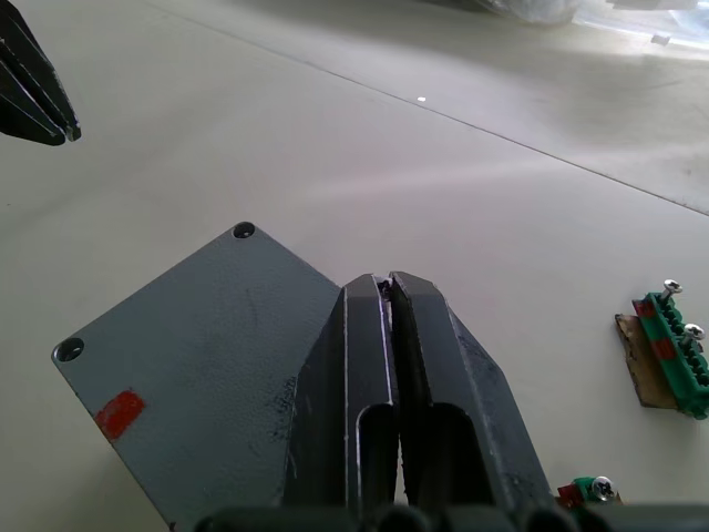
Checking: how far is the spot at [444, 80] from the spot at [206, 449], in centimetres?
30.4 cm

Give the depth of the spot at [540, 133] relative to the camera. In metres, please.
0.269 m

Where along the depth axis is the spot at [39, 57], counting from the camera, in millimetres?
125 mm

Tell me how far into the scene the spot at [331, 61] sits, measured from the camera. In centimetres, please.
35.3 cm

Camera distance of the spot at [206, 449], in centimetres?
9.8 cm

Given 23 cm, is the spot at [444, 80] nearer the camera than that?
No

